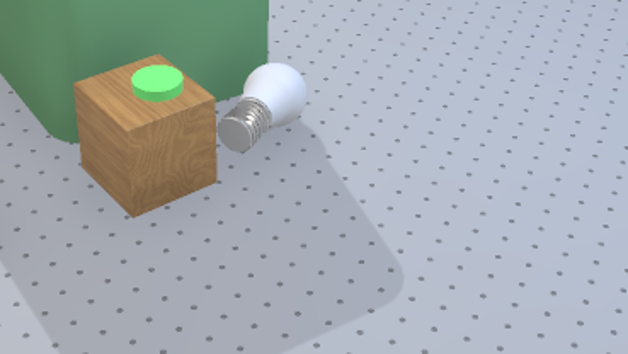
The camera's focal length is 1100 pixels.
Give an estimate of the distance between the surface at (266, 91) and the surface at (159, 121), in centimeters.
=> 9.6 centimetres
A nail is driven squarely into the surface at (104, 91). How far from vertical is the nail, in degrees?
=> 0 deg
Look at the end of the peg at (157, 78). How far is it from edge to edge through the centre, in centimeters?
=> 2.9 centimetres
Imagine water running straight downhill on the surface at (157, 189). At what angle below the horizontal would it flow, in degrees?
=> 90 deg
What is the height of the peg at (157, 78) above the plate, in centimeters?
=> 0.7 centimetres
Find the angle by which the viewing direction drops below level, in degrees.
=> 37 deg
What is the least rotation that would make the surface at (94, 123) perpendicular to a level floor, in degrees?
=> 0 deg
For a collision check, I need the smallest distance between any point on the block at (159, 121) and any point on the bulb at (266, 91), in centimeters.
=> 1.5 centimetres
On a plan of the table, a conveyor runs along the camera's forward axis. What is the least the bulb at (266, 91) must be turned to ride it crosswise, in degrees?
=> 63 deg
